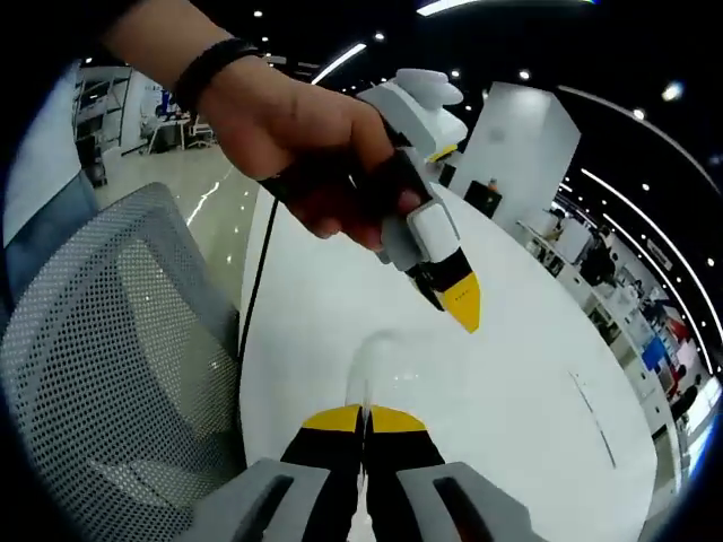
(1) Looking at this photo, would you say the surface at <499, 276> is nearer to the camera than the surface at <231, 184>?
Solution: yes
(2) Work out how far the surface at <482, 347> is from the camera's viewpoint. Tell me briefly.
Solution: Seen from the camera, the surface at <482, 347> lies at a depth of 32.7 cm.
(3) Work out how far the surface at <528, 169> is from the camera's viewpoint. Tell me briefly.
Solution: The distance between the lens and the surface at <528, 169> is 189.3 cm.
